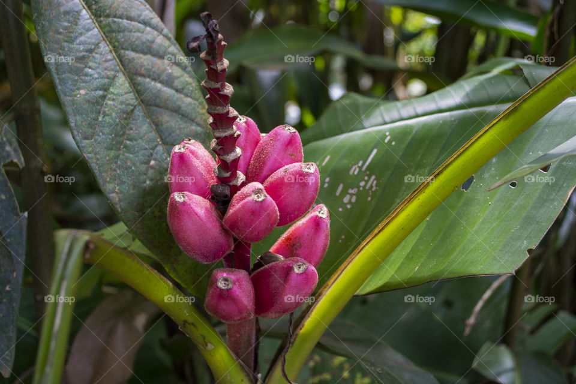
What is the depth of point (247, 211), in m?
0.455
